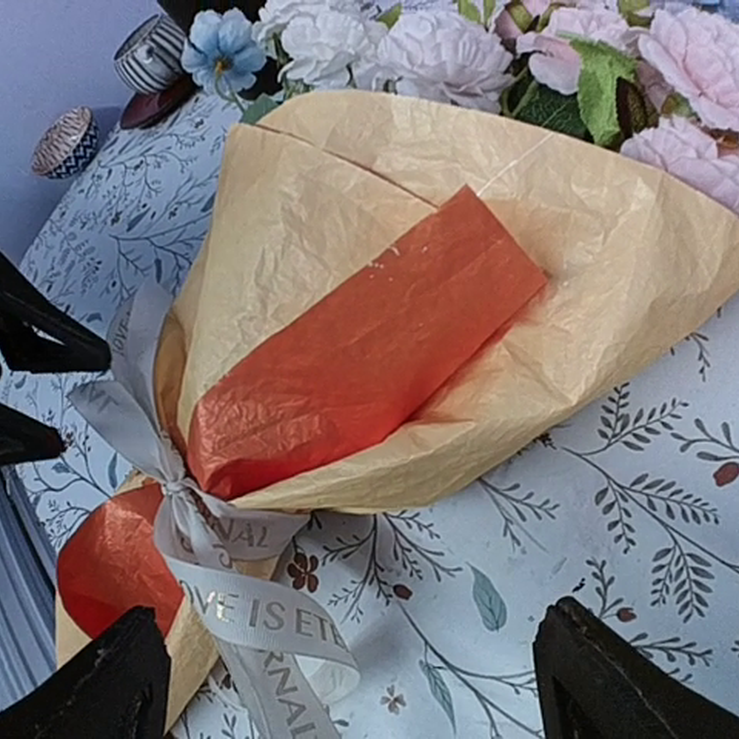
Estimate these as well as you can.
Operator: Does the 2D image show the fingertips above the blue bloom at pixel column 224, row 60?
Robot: No.
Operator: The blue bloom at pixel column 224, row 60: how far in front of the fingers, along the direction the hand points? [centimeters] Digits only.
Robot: 32.2
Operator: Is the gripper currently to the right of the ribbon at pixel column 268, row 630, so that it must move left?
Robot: Yes.
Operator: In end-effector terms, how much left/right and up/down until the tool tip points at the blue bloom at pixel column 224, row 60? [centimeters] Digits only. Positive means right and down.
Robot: [-8.5, -14.6]
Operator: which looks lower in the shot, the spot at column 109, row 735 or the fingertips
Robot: The spot at column 109, row 735.
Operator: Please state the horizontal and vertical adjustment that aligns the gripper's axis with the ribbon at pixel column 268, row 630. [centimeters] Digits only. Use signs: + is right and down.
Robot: [-2.5, 5.3]
